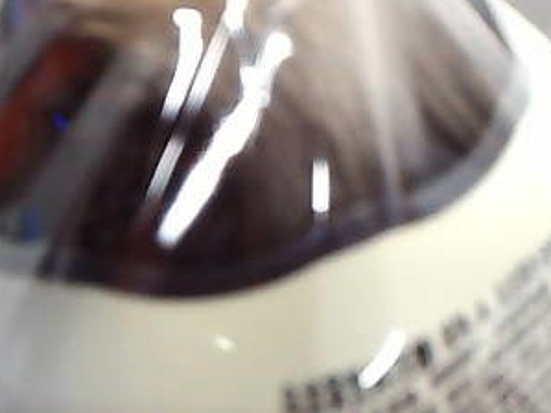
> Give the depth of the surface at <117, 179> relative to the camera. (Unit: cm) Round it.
7
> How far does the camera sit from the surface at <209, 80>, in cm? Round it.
7
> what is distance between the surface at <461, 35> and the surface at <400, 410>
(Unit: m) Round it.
0.04
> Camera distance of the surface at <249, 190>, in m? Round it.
0.07
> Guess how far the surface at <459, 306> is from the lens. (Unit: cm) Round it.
7
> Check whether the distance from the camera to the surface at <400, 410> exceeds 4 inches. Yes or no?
No.
